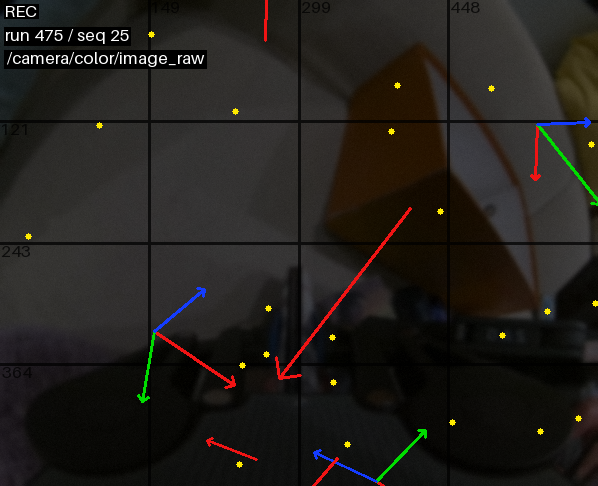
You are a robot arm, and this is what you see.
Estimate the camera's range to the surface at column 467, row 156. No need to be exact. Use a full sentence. In camera coordinates, the surface at column 467, row 156 has a depth of 31 centimetres.
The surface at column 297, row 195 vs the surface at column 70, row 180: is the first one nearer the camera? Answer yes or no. no
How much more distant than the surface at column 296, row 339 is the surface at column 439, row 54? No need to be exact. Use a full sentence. From the camera, the surface at column 439, row 54 is more distant than the surface at column 296, row 339 by 10 centimetres.
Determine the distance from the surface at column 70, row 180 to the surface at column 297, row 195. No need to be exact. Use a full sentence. The surface at column 297, row 195 lies at a distance from the surface at column 70, row 180 of about 18 centimetres.
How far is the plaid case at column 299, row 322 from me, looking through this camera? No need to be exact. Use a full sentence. The plaid case at column 299, row 322 is at a depth of 13 centimetres.
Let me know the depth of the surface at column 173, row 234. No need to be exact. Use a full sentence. From the viewpoint of this photo, the surface at column 173, row 234 is 17 centimetres away.
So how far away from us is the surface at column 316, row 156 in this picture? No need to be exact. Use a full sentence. The camera sees the surface at column 316, row 156 at a depth of 25 centimetres.
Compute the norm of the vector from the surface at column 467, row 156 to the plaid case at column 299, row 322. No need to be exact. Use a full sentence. The 3D distance between the surface at column 467, row 156 and the plaid case at column 299, row 322 comes to 33 centimetres.
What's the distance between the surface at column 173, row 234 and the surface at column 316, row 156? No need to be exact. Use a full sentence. The estimated distance from the surface at column 316, row 156 to the surface at column 173, row 234 is 15 centimetres.
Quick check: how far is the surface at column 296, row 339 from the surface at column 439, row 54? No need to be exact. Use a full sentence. The vector from the surface at column 296, row 339 to the surface at column 439, row 54 has a length of 32 centimetres.
